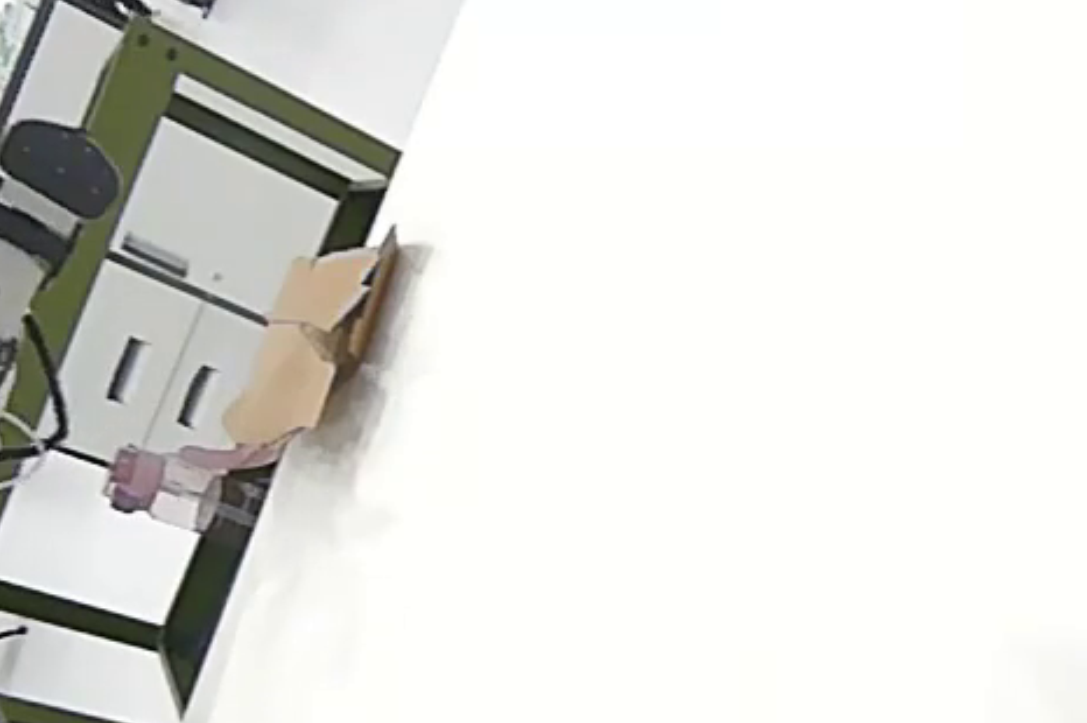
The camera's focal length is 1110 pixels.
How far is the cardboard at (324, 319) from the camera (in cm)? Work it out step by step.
Real size ≈ 13.3 cm
Edges: (268, 444), (355, 251)
Apparent size = sqrt((355 - 268)^2 + (444 - 251)^2) = 212 px
Depth = focal length * real size / apparent size = 1110 * 13.3 / 212 = 69.6 cm
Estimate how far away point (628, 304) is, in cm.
44.9
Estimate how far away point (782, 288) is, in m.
0.367
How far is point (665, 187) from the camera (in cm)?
45.1
